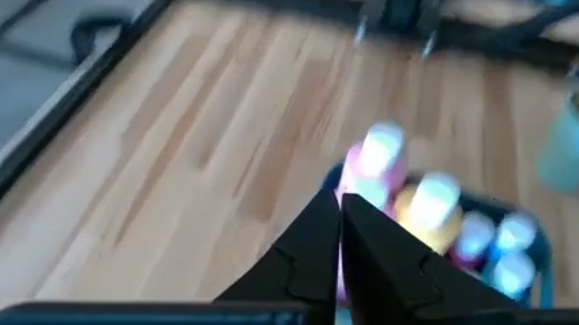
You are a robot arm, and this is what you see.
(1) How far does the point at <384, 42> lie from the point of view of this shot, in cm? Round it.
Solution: 67 centimeters
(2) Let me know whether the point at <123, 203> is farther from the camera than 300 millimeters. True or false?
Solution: true
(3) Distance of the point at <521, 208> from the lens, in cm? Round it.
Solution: 49 centimeters
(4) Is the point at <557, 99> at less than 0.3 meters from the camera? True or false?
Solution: false
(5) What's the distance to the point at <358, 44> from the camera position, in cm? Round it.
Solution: 67 centimeters
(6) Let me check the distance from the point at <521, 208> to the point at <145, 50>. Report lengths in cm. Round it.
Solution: 53 centimeters
